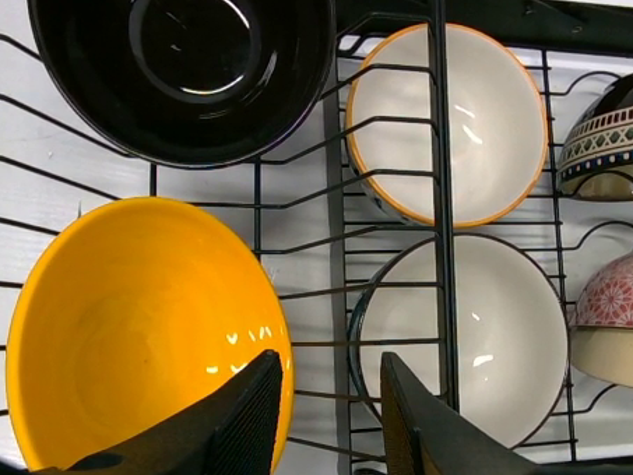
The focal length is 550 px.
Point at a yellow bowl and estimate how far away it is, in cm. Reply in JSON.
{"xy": [148, 303], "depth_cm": 22.2}
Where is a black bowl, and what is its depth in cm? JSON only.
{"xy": [192, 62], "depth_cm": 25.2}
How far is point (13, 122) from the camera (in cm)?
32.0
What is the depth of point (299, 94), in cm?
23.0
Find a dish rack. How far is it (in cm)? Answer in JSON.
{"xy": [3, 168], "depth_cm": 31.7}
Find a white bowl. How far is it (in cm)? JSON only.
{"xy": [496, 108], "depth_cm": 31.1}
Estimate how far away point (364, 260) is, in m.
0.355
